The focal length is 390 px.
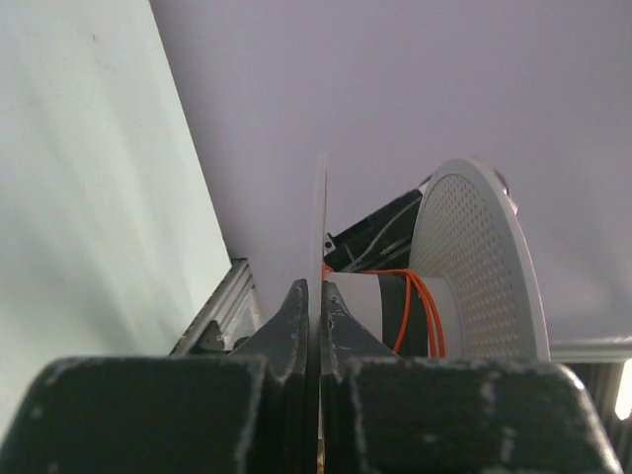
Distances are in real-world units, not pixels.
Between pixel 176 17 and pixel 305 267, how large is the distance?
1.942 feet

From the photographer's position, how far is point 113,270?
515mm

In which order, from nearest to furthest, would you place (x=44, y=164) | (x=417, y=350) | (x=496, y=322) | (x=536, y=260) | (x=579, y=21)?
1. (x=496, y=322)
2. (x=417, y=350)
3. (x=44, y=164)
4. (x=579, y=21)
5. (x=536, y=260)

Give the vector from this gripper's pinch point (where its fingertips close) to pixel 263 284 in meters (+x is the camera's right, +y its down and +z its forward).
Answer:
(-0.138, 0.107, 0.841)

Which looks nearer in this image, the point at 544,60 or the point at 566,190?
the point at 544,60

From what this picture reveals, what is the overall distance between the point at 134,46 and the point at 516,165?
2.339 ft

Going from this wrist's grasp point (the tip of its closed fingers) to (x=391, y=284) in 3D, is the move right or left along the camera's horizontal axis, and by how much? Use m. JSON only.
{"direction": "right", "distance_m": 0.036}

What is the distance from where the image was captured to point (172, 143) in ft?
2.249

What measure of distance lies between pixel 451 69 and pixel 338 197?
0.331 meters

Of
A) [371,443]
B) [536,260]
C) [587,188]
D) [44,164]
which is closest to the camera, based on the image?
[371,443]

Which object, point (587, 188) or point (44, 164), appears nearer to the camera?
point (44, 164)

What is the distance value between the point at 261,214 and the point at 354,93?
1.121 ft

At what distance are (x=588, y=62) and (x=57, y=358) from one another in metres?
0.897

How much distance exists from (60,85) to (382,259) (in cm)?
44.5

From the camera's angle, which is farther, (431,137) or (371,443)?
(431,137)

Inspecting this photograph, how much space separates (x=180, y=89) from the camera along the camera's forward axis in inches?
31.40

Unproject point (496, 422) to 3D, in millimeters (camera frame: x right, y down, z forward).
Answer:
(14, 15, 30)

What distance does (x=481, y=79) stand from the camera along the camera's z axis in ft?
2.272

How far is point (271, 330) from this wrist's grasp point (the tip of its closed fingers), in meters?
0.058

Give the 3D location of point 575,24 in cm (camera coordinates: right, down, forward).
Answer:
(42.9, -35.1, 63.0)

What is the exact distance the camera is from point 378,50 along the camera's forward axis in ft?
2.314

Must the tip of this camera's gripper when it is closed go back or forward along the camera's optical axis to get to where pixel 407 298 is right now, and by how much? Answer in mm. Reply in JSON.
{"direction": "forward", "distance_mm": 23}

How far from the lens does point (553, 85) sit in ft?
2.207

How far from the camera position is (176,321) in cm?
64.5

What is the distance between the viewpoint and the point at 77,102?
0.484m

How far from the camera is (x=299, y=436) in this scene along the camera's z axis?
0.204 ft

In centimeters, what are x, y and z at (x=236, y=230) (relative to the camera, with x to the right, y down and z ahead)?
(-19.5, -1.4, 92.9)
